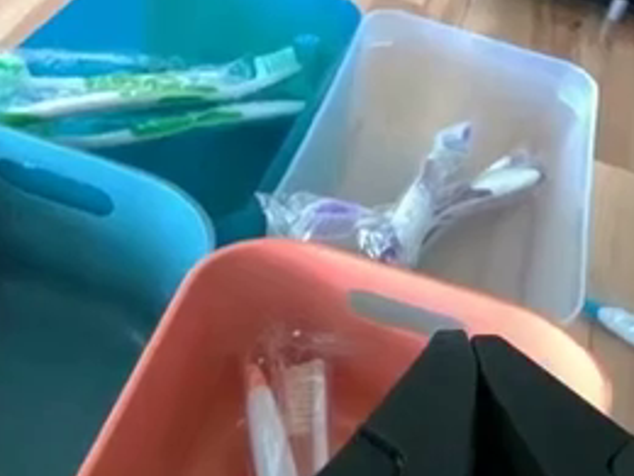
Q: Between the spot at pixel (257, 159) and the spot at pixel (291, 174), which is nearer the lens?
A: The spot at pixel (291, 174)
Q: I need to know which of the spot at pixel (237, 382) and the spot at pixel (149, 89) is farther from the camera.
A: The spot at pixel (149, 89)
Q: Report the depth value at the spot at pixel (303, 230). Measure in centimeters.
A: 29.6 centimetres
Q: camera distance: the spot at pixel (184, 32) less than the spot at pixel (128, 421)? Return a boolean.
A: False
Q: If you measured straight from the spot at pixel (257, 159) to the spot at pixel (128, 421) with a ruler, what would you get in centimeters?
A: 21.2 centimetres
